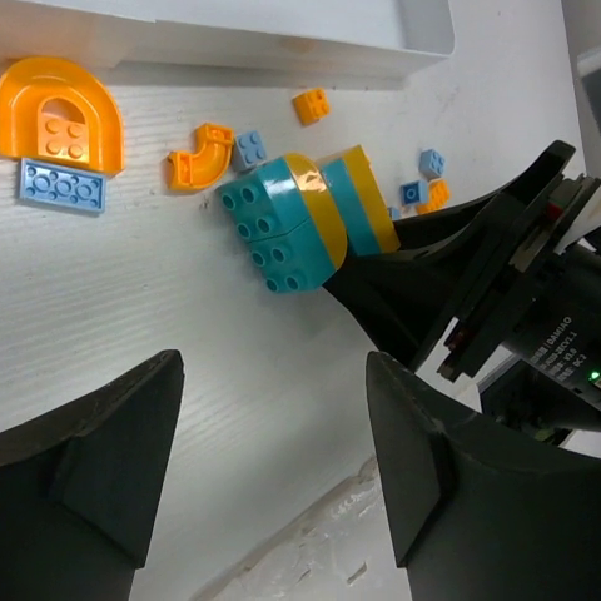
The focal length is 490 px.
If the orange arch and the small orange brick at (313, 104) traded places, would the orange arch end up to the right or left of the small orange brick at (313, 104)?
right
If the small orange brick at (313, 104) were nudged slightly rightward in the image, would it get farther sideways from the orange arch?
yes
